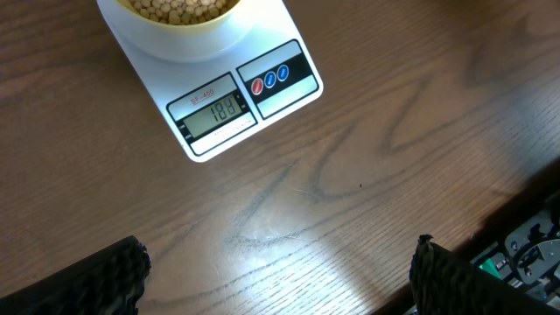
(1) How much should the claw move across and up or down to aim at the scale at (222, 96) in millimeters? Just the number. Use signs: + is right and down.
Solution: [-56, -6]
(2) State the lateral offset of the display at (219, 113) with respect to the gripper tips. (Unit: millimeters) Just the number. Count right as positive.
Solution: -60
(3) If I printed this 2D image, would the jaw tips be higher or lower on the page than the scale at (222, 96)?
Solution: lower
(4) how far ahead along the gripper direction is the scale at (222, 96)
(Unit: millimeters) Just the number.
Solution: 194
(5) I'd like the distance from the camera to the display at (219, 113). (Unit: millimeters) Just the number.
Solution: 270
